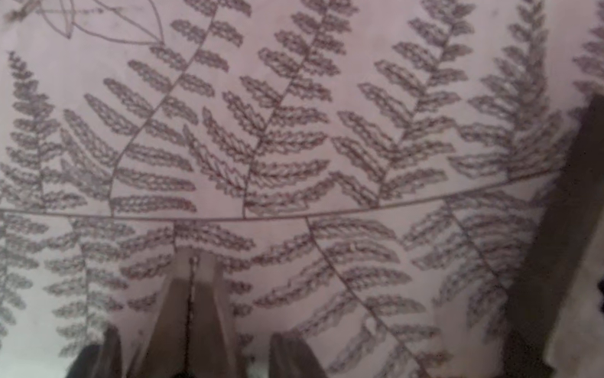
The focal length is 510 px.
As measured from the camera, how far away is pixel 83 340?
0.101m

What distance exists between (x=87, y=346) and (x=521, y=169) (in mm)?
83

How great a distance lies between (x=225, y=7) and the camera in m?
0.089

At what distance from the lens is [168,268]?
98mm

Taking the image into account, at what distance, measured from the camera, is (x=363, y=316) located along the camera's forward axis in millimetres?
107

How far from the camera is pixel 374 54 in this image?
0.310 feet

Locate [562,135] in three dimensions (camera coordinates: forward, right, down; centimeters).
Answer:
(10.3, 4.4, -1.0)

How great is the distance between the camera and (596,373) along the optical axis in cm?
9.8

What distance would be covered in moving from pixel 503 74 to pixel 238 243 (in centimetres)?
5.5

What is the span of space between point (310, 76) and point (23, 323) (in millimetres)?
71

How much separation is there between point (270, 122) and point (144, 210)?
0.028 metres

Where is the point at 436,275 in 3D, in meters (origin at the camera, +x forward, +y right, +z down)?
(0.107, 0.023, 0.014)

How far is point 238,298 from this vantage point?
0.337 feet

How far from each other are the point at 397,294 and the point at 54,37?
0.255 ft

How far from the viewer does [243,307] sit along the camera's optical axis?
103 mm

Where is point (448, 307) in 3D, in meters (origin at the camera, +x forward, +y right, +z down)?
(0.109, 0.025, 0.019)

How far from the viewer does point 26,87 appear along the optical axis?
8.7 cm

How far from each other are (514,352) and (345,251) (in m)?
0.032
